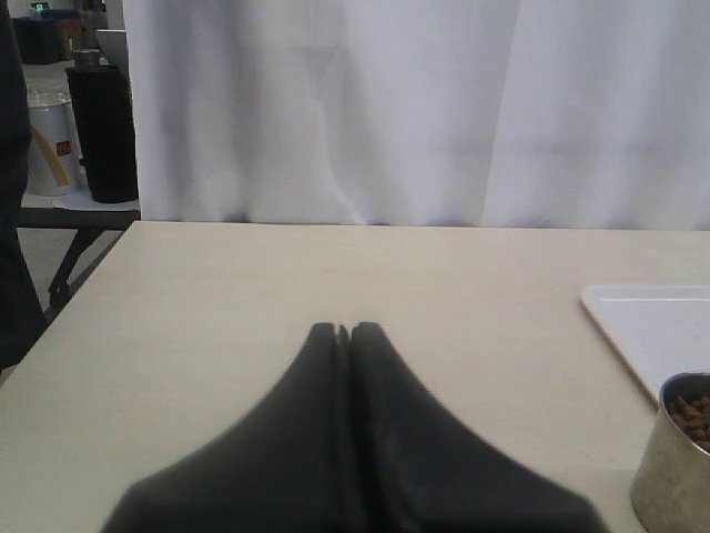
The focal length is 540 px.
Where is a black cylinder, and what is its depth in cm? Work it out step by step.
Pixel: (100, 91)
Opposite edges: (95, 66), (119, 201)
Apparent size = √((119 − 95)² + (201 − 66)²) = 137 px
Physical size ≈ 19.4 cm
Depth = focal length × physical size ÷ apparent size = 540 × 19.4 ÷ 137 = 76.5 cm
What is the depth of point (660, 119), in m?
0.65
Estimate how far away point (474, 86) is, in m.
0.62
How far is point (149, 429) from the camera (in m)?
0.38
